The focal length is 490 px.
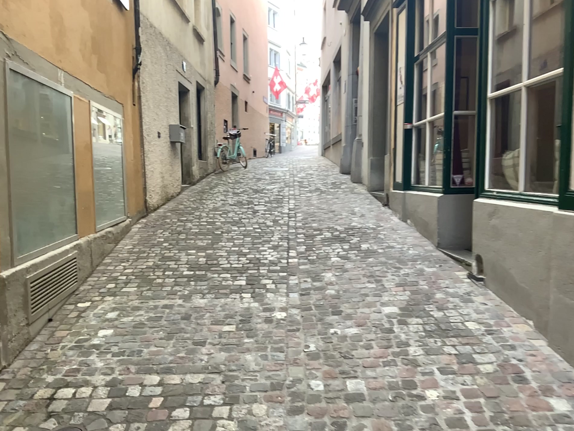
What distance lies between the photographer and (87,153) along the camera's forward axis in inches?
173

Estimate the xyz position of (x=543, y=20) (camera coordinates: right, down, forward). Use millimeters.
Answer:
(1889, -1434, 3612)

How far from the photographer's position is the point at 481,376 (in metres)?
2.51

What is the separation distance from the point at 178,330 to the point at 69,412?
3.08 feet

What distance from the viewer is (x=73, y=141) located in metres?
4.11

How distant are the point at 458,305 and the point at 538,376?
924mm

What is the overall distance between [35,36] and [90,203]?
1.58 m

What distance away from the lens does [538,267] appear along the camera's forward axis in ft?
9.63

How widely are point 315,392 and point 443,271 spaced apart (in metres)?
2.11

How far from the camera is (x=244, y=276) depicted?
4.23 metres

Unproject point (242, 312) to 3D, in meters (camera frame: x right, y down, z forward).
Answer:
(-0.32, 0.69, 3.46)

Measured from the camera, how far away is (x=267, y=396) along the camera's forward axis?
2.42m

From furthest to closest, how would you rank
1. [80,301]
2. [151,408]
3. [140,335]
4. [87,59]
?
[87,59] > [80,301] > [140,335] > [151,408]

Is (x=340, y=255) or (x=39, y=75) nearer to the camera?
(x=39, y=75)

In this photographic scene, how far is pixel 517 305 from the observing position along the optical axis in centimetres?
326

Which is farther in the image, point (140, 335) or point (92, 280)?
point (92, 280)

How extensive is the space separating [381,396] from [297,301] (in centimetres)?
135

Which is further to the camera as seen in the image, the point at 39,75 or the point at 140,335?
the point at 39,75

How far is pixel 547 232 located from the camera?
2.81 metres

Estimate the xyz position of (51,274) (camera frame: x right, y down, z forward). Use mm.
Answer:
(-1662, 411, 3404)

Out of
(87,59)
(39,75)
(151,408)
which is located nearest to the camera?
(151,408)

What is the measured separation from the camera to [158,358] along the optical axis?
2843 mm

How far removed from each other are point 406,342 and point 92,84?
12.0 ft
